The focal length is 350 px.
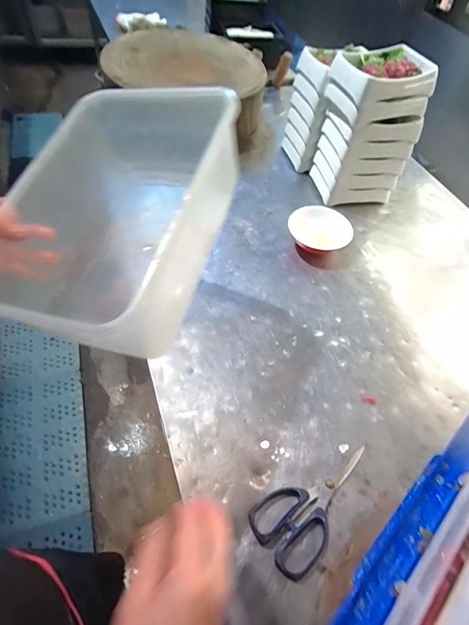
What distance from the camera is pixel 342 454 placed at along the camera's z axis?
18.48 inches

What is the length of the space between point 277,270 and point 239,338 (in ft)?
0.57

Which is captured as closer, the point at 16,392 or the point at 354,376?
the point at 354,376

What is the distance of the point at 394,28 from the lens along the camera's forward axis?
55.57 inches

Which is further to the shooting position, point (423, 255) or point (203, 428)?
point (423, 255)

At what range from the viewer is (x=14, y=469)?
109.7 cm

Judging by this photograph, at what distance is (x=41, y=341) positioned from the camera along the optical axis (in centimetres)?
131.0

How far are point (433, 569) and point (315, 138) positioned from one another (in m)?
0.80

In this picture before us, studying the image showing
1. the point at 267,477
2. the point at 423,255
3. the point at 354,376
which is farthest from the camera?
the point at 423,255

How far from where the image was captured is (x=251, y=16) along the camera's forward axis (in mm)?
1237

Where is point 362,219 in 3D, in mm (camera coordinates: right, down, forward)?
(276, -201, 759)

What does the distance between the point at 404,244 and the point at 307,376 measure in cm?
39.9

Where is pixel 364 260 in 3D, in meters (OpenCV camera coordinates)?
(0.253, -0.102, 0.687)

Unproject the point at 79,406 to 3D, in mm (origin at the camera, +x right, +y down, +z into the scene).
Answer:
(-541, 328, 1232)

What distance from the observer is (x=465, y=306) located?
0.66 meters

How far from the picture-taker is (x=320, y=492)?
438 millimetres

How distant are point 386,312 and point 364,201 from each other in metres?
0.30

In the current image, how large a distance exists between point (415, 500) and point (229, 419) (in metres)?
0.26

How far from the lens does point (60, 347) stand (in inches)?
51.68

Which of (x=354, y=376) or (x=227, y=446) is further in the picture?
(x=354, y=376)

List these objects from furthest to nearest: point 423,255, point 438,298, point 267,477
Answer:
point 423,255 > point 438,298 > point 267,477

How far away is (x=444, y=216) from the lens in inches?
31.64

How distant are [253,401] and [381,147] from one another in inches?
21.78
